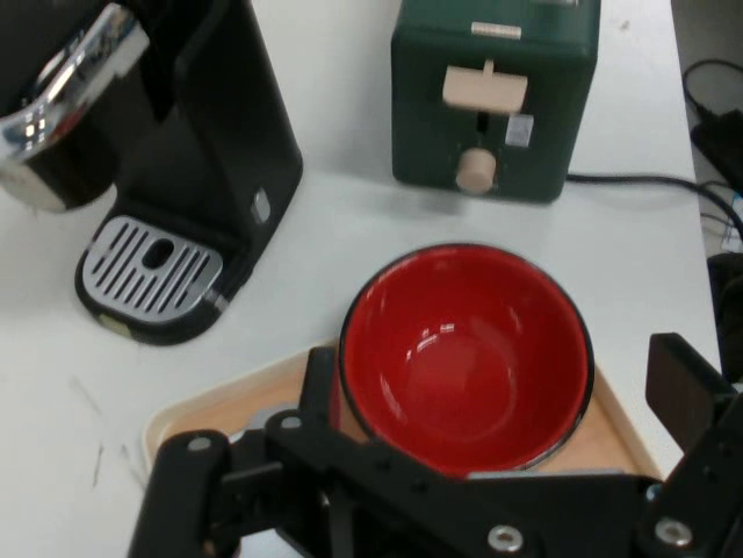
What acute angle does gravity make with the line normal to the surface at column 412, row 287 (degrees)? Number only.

65

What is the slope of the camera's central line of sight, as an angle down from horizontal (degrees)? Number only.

61

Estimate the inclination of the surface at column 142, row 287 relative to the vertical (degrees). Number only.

88

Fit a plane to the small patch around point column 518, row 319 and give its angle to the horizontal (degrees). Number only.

57

